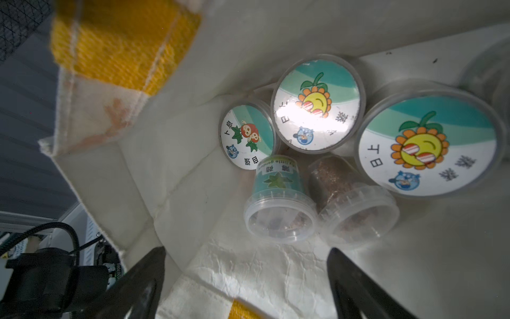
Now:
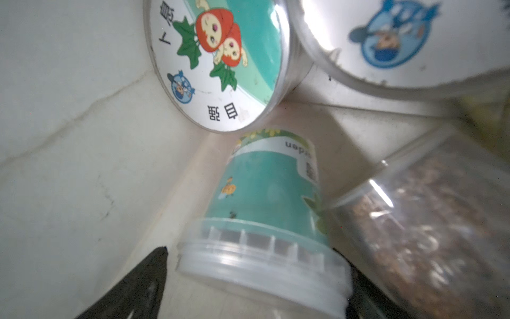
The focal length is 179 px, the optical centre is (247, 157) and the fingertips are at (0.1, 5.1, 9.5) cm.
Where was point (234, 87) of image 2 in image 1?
[256, 150]
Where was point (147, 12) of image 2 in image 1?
[220, 123]
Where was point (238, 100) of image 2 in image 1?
[258, 155]
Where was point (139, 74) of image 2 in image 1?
[216, 148]
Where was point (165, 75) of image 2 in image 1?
[225, 146]
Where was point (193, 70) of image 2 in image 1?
[238, 144]
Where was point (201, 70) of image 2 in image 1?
[242, 144]
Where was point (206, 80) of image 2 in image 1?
[244, 148]
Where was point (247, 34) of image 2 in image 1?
[261, 132]
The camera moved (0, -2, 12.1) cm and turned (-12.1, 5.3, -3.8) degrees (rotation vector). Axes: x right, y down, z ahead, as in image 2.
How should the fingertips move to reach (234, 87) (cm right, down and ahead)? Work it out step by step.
In image 1: (256, 150)
Lens distortion: small, but non-square pixels can throw off triangulation
Depth ≈ 9.2 cm
Right of the camera ≈ -0.7 cm
Down from the camera ≈ -3.3 cm
From the fingertips = (right, down, depth) − fingertips = (-0.7, -3.3, 9.2) − (0.1, 5.1, 9.5) = (-0.8, -8.4, -0.3) cm
Would the fingertips close on that exact spot? no
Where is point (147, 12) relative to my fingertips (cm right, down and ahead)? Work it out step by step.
In image 1: (220, 123)
Lens distortion: small
Corrected for the turn = (220, 123) rotated by (12.1, -5.3, 3.8) degrees = (204, 78)
Parallax in y = 78 − 12 = 66 px
Pixels from centre = 78 − 157 = -79 px
Depth = (focal length × move down − pixels from centre × move ahead) ÷ parallax = (179 × (-2) − (-79) × 12.1) ÷ 66 = (-358 − (-955.9)) ÷ 66 = 597.9 ÷ 66 = 9.1 cm
Right of the camera ≈ -5.1 cm
Down from the camera ≈ -6.9 cm
From the fingertips = (right, down, depth) − fingertips = (-5.1, -6.9, 9.1) − (0.1, 5.1, 9.5) = (-5.2, -12.0, -0.4) cm
Would the fingertips close on that exact spot? no
